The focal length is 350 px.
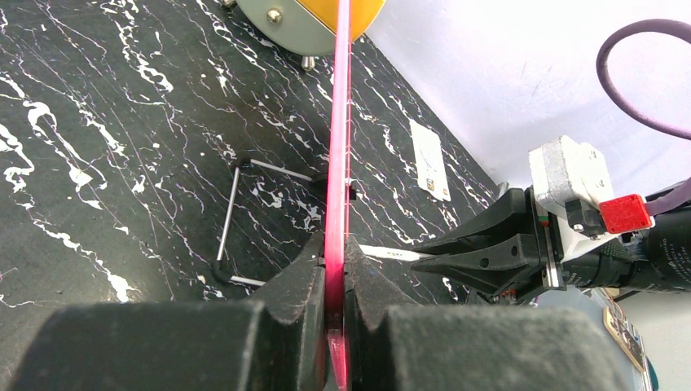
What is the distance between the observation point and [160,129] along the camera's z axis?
386 millimetres

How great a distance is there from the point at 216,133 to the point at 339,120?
1.088 ft

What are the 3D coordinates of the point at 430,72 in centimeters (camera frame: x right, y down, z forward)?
(21.2, -29.2, 81.2)

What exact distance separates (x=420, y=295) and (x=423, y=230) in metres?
0.116

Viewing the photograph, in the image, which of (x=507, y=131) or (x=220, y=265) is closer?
(x=220, y=265)

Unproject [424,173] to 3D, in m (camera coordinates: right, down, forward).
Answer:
(0.163, -0.048, 0.669)

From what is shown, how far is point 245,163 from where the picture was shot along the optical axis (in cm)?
43.1

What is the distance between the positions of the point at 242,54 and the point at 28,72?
0.859 feet

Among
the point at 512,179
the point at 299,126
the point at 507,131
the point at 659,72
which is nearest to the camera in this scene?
the point at 299,126

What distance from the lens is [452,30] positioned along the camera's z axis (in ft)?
2.445

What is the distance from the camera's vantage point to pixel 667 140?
0.670 m

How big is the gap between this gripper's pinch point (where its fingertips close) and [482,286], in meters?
0.226

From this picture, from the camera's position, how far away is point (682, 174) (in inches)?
27.06

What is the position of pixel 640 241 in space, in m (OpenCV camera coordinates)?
(0.217, 0.030, 0.250)

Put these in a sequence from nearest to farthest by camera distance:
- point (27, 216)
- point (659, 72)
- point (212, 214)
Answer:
point (27, 216) → point (212, 214) → point (659, 72)

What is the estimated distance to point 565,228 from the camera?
23.8cm

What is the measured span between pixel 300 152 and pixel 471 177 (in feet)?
1.471

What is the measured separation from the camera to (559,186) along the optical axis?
8.00 inches

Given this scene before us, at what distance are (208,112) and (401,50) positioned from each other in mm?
544

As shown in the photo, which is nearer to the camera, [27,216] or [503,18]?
[27,216]

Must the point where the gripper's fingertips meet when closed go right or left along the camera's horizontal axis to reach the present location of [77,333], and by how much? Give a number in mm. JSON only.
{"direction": "left", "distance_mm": 21}

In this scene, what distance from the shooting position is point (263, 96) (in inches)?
20.00

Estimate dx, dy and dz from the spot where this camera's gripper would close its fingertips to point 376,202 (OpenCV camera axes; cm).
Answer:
(6.0, -1.3, 39.7)

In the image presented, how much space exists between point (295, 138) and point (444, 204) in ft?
1.047

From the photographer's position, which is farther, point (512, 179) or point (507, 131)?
point (512, 179)

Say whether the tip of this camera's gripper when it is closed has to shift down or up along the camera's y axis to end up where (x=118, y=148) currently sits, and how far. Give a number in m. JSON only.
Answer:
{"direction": "up", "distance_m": 0.068}

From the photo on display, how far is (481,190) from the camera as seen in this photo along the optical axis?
30.85 inches
